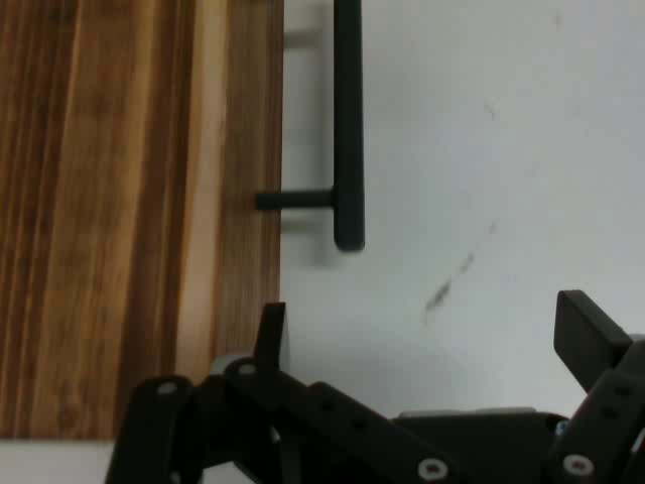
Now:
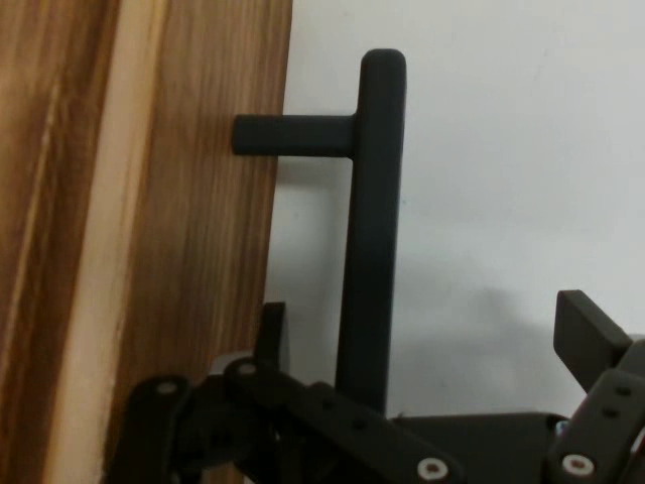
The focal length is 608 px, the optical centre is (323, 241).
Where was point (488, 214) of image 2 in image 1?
[412, 41]
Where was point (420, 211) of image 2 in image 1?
[372, 44]
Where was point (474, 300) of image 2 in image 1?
[407, 89]
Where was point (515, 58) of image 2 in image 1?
out of view
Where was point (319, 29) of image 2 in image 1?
out of view
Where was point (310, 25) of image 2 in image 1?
out of view
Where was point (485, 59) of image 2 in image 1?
out of view
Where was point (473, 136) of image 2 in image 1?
out of view
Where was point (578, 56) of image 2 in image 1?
out of view
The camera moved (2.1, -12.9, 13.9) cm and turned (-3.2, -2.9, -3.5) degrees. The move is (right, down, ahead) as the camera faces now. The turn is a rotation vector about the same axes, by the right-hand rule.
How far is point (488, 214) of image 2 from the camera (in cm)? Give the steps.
Same point in image 1: (412, 41)
Lens distortion: small
With the camera's turn undone = (412, 41) rotated by (3.2, 2.9, 3.5) degrees = (459, 8)
Parallax in y = 8 - 214 = -206 px
Pixels from centre = 8 - 241 = -233 px
Depth = (focal length * move down - pixels from centre * move ahead) / parallax = (608 * (-12.9) - (-233) * 13.9) / (-206) = (-7843.2 - (-3238.7)) / (-206) = -4604.5 / (-206) = 22.4 cm
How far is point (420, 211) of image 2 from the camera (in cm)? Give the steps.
Same point in image 1: (372, 44)
Lens distortion: small
With the camera's turn undone = (372, 44) rotated by (3.2, 2.9, 3.5) degrees = (418, 9)
Parallax in y = 9 - 211 = -202 px
Pixels from centre = 9 - 241 = -232 px
Depth = (focal length * move down - pixels from centre * move ahead) / parallax = (608 * (-12.9) - (-232) * 13.9) / (-202) = (-7843.2 - (-3224.8)) / (-202) = -4618.4 / (-202) = 22.9 cm
